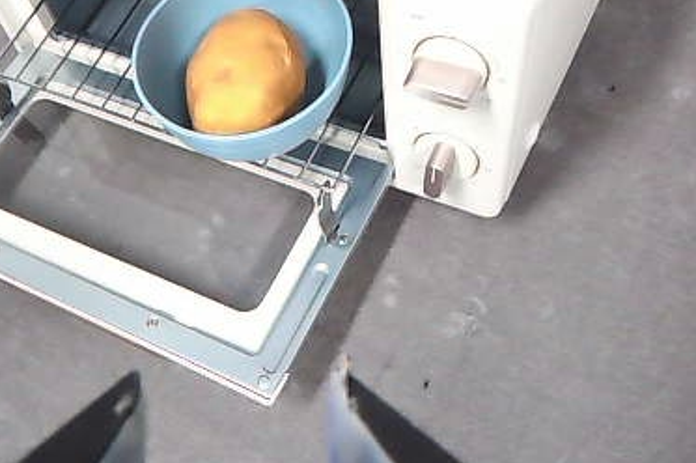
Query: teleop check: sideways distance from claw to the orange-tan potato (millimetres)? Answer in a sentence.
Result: The lateral move that lines the hand up with the orange-tan potato is 5 millimeters to the right.
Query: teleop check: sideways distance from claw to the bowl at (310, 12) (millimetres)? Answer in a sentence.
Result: The lateral move that lines the hand up with the bowl is 41 millimeters to the right.
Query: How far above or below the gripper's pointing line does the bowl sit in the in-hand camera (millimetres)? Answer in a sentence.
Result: In tool coordinates, the vertical delta from the gripper's pointing axis to the bowl is 17 millimeters up.
